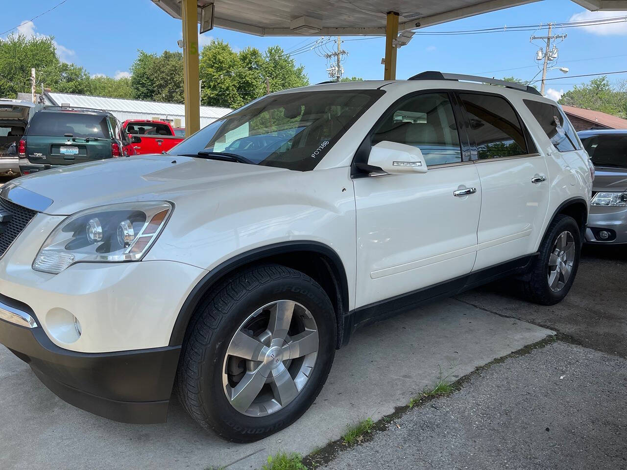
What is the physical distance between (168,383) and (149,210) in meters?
0.72

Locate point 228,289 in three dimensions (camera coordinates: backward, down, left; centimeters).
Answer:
(-221, 24, 37)

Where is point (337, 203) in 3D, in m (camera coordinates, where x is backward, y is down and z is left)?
(-2.59, -0.16, -0.12)

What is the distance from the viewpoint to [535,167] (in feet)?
12.7

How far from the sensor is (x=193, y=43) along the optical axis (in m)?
9.53

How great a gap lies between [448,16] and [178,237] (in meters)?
11.4

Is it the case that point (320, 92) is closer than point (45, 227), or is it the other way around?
point (45, 227)

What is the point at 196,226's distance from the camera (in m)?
2.10

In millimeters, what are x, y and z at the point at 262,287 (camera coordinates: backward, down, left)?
(-2256, 234, 227)

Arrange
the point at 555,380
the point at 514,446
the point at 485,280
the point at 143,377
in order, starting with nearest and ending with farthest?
the point at 143,377 < the point at 514,446 < the point at 555,380 < the point at 485,280

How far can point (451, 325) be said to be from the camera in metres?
4.03

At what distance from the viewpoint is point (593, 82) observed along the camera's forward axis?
72.7 meters

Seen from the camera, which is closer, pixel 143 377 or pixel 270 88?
pixel 143 377

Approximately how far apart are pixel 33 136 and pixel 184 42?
10.6 ft

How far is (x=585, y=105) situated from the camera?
238ft

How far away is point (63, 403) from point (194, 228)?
4.82 feet

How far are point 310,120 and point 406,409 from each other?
1.78 meters

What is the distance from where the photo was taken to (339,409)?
9.06 ft

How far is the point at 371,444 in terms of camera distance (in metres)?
2.45

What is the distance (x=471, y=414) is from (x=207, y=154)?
2.18m

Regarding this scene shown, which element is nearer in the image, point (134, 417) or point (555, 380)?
point (134, 417)

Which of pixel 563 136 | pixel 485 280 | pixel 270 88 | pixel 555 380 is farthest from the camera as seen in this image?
pixel 270 88

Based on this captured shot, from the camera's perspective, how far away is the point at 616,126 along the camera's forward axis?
114 feet
